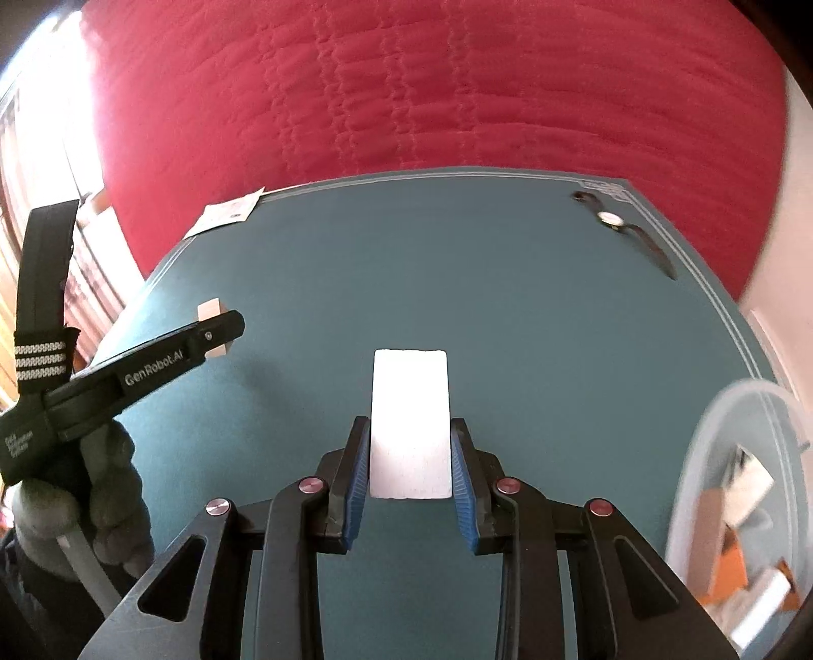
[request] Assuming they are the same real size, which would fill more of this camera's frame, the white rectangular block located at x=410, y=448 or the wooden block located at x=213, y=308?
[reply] The white rectangular block.
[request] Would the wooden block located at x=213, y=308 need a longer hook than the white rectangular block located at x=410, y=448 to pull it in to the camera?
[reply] Yes.
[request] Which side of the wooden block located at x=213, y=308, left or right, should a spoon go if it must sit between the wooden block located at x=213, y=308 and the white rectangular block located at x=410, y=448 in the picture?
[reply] Right.
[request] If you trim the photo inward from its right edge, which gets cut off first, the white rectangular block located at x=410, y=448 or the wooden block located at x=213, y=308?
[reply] The white rectangular block.
